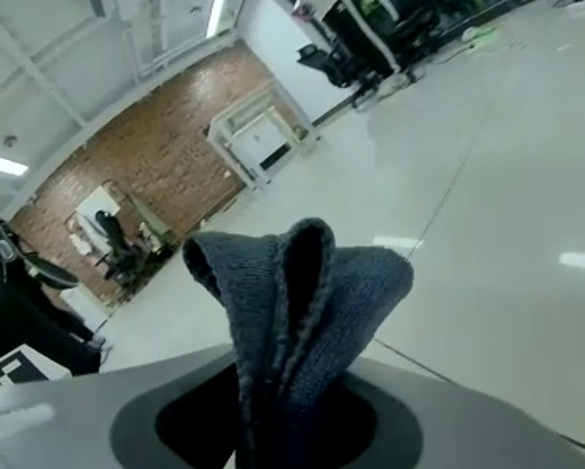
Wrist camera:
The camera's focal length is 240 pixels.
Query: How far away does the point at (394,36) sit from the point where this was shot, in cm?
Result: 171.5
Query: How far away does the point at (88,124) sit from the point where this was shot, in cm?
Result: 284.5
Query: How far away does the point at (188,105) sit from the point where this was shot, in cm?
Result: 359.6
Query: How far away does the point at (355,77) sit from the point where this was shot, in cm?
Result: 236.8
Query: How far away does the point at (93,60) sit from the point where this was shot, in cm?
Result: 205.7
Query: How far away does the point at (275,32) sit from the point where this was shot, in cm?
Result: 336.9
